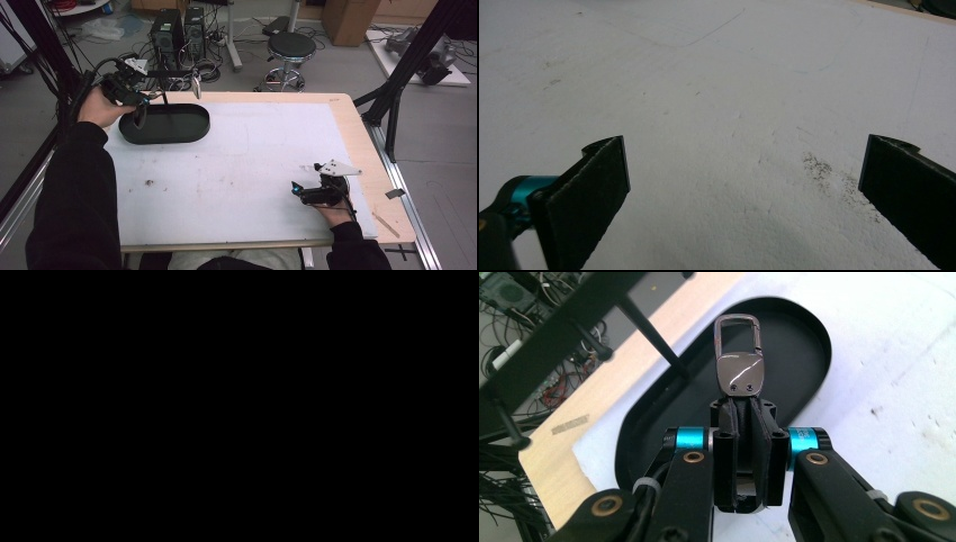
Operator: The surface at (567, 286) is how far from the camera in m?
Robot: 1.283 m
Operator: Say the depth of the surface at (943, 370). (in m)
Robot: 0.260 m
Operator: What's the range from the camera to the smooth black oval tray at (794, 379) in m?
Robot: 0.292 m
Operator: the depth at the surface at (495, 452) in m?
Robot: 0.985 m
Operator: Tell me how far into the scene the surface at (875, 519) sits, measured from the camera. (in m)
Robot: 0.049 m
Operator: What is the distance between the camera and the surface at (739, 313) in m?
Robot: 0.314 m
